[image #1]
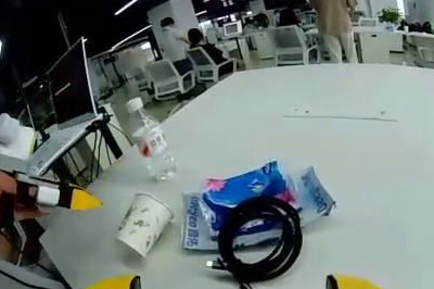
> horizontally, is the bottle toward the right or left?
Left
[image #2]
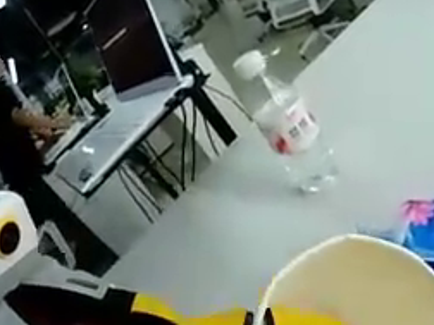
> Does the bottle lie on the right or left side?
Right
